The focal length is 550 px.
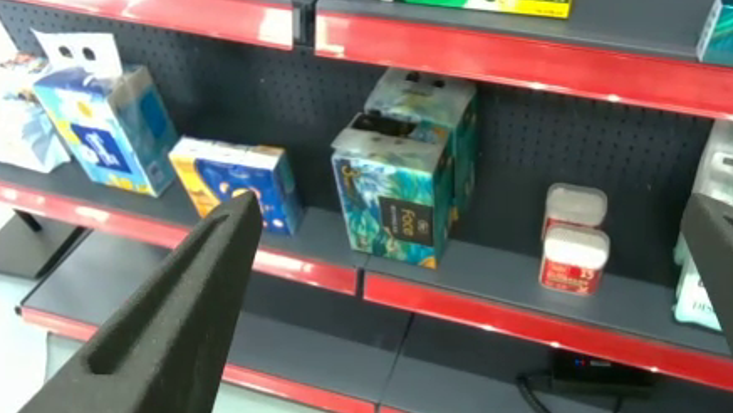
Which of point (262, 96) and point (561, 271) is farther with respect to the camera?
point (262, 96)

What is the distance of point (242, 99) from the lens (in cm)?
104.3

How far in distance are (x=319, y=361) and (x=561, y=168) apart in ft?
1.98

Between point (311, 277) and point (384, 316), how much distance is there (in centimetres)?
36.4

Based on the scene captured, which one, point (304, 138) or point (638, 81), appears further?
point (304, 138)

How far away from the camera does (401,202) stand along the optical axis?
70.8cm

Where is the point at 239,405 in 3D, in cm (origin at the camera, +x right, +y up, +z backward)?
(-27.1, -43.0, -120.8)

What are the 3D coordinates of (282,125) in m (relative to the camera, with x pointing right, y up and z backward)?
(-0.150, 0.146, -1.044)

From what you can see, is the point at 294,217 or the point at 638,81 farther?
the point at 294,217

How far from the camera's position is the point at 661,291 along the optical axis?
71.5cm

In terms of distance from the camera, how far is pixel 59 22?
1105 millimetres

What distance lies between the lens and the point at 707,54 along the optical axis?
402mm

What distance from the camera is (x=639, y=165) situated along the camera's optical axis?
0.82 m

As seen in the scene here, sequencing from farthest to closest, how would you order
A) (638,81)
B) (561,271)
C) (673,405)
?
(673,405)
(561,271)
(638,81)

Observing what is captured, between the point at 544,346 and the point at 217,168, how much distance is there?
70.0 cm

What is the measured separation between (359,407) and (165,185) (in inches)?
21.19

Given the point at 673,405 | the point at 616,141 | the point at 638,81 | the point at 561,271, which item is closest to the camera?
the point at 638,81

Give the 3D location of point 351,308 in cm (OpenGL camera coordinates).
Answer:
(-3.1, -22.1, -119.6)

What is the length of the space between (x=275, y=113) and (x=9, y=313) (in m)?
1.11

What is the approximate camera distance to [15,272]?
1.75m

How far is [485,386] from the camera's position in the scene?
40.26 inches

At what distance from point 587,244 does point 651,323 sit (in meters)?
0.14

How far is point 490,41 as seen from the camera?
467 millimetres
